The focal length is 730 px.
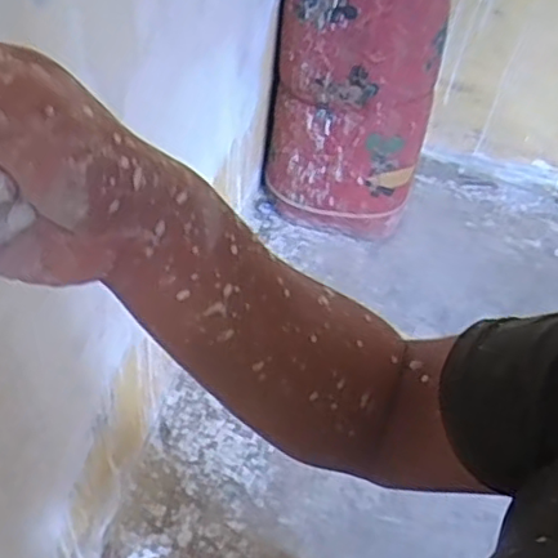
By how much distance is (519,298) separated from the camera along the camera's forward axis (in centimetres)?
196.8

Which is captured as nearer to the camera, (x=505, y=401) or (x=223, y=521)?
(x=505, y=401)

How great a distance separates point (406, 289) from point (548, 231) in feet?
1.658

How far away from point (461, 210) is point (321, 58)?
0.720 meters

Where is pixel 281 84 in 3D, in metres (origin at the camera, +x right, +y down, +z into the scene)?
(0.007, -0.458, 1.685)

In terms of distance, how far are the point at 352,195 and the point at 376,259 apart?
0.183m

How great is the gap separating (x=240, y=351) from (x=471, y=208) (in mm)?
1900

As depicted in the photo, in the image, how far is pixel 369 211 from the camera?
187.6 centimetres

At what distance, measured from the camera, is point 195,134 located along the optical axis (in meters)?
1.429

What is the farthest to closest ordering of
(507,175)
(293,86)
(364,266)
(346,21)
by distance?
1. (507,175)
2. (364,266)
3. (293,86)
4. (346,21)

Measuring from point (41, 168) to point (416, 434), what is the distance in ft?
0.821

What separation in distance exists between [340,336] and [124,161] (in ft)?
0.565

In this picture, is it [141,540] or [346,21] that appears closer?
[141,540]

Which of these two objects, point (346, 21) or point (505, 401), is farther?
point (346, 21)

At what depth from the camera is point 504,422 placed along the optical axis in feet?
1.111

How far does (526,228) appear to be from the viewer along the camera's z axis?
82.06 inches

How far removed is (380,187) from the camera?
6.052 feet

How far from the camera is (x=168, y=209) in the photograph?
0.880 ft

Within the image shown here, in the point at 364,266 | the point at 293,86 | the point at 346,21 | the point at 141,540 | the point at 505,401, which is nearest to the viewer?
the point at 505,401

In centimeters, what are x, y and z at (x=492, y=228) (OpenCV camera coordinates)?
(59.8, -14.3, 206.5)

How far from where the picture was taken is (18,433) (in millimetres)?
960

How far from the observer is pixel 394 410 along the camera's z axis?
0.384 metres

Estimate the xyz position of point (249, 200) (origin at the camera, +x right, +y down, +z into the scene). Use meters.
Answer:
(-0.077, -0.205, 1.880)
